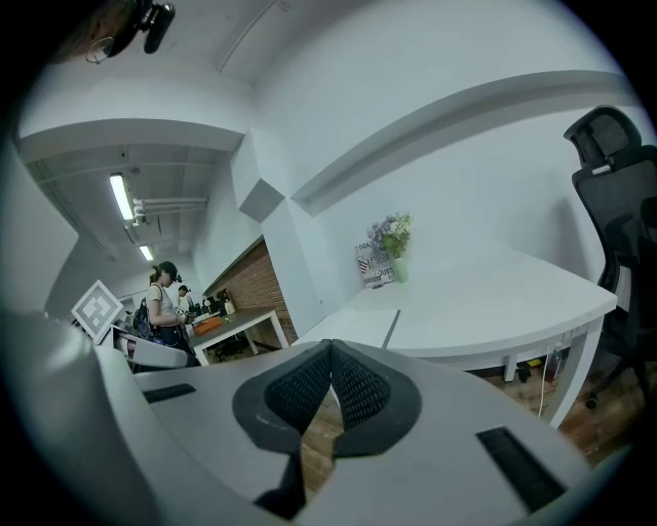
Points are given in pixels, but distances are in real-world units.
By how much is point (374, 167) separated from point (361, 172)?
78 millimetres

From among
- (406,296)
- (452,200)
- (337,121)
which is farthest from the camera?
(337,121)

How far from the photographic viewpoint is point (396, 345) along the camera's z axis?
0.29m

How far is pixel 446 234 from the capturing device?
2.117 feet

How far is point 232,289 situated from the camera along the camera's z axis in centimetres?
250.3

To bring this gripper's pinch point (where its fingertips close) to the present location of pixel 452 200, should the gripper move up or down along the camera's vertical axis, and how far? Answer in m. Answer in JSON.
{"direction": "up", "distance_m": 0.350}

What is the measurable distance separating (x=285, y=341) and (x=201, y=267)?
12.280 feet

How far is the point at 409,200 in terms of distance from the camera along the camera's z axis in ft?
2.35

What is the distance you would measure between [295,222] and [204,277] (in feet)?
13.33

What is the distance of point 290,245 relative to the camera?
1.03 m

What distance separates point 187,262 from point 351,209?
6025 mm

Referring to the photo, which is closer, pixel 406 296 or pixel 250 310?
pixel 406 296

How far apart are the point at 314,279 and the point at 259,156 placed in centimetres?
91.6

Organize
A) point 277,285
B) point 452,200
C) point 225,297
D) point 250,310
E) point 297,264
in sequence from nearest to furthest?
1. point 452,200
2. point 297,264
3. point 277,285
4. point 250,310
5. point 225,297

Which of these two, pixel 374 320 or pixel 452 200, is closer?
pixel 374 320

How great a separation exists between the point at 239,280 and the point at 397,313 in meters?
2.40

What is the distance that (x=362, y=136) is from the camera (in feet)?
2.05

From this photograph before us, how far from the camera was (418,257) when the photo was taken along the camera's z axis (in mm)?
746

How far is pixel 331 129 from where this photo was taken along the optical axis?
71.2 cm

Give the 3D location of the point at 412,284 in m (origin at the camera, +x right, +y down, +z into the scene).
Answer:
(0.372, 0.094, 0.657)

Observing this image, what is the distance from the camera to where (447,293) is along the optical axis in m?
0.42

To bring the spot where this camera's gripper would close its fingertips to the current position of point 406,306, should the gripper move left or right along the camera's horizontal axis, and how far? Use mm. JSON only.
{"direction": "right", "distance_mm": 249}

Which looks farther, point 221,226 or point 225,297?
point 225,297

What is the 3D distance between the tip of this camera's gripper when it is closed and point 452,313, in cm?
36.7

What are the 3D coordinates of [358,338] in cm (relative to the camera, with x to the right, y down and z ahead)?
(7.2, 19.2, 37.1)

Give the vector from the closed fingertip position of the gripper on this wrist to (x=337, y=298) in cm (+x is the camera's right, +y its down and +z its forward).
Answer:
(5.5, 19.8, 98.8)

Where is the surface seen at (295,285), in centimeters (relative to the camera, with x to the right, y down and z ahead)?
(-25.3, 15.4, 108.4)
